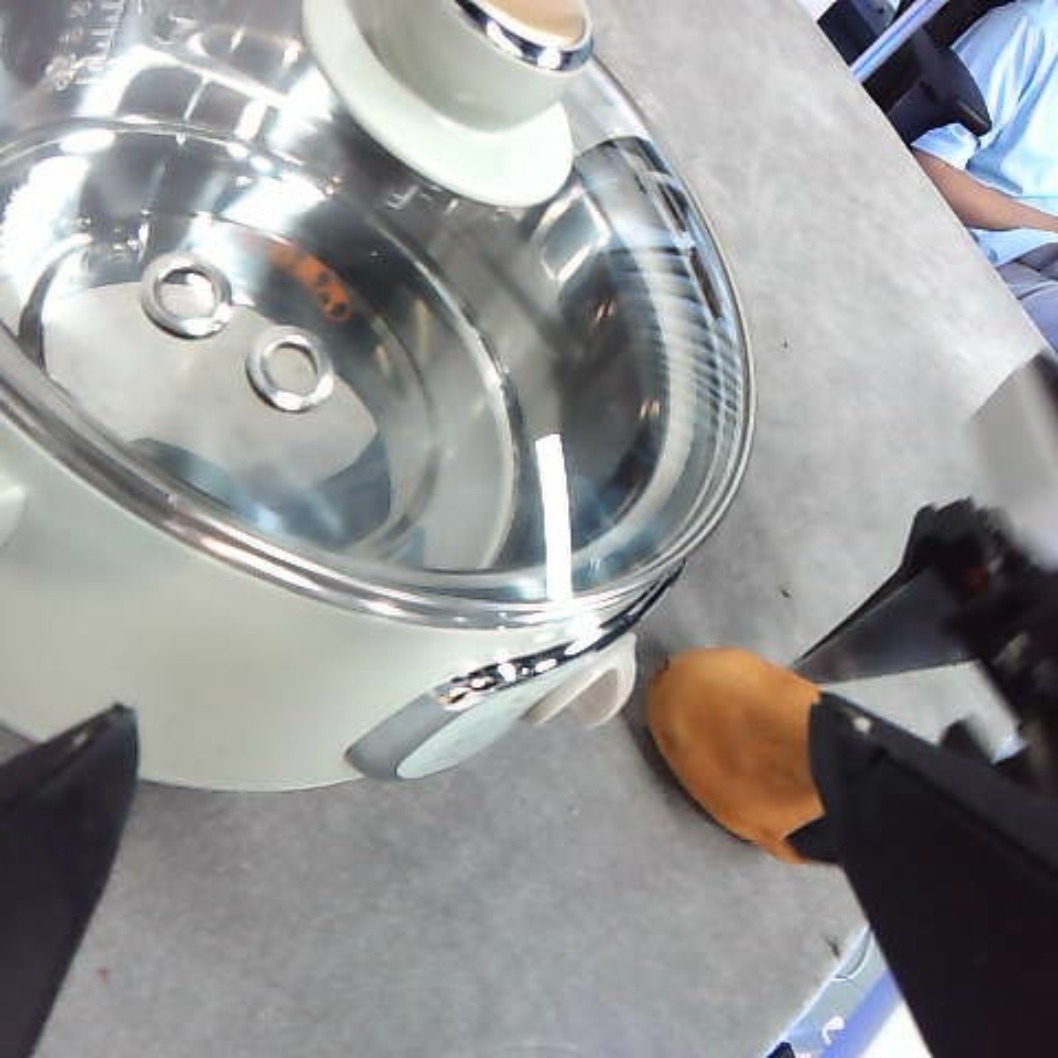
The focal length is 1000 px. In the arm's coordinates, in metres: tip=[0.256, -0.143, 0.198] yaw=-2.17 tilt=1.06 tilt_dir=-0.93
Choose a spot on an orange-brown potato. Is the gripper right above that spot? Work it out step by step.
Orange-brown potato: pixel (732, 748)
Going straight down, the gripper lands at: (113, 1019)
Offset right in the image: about 0.193 m
Offset up in the image: about 0.099 m
Image right, in the arm's axes = (cos(yaw), sin(yaw)) = (cos(-2.17), sin(-2.17)) = (-0.564, -0.826)
Image up, in the arm's axes = (-sin(yaw), cos(yaw)) = (0.826, -0.564)
Move = offset right * image right + offset up * image up = 0.193 * (-0.564, -0.826) + 0.099 * (0.826, -0.564) = (-0.027, -0.215) m
Goal = tip + move = (0.256, -0.143) + (-0.027, -0.215) = (0.229, -0.358) m
Distance to move = sqrt((-0.027)^2 + (-0.215)^2) = 0.217 m
Lined up (within 0.02 m)? 0.217 >= 0.02, so no
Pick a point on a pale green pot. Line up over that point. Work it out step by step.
Pale green pot: pixel (87, 640)
Going straight down, the gripper lands at: (113, 1019)
Offset right in the image: about -0.039 m
Offset up in the image: about 0.055 m
Image right, in the arm's axes = (cos(yaw), sin(yaw)) = (cos(-2.17), sin(-2.17)) = (-0.564, -0.826)
Image up, in the arm's axes = (-sin(yaw), cos(yaw)) = (0.826, -0.564)
Move = offset right * image right + offset up * image up = -0.039 * (-0.564, -0.826) + 0.055 * (0.826, -0.564) = (0.067, 0.001) m
Goal = tip + move = (0.256, -0.143) + (0.067, 0.001) = (0.323, -0.142) m
Distance to move = sqrt(0.067^2 + 0.001^2) = 0.067 m
Lined up to begin with (within 0.02 m)? 0.067 >= 0.02, so no
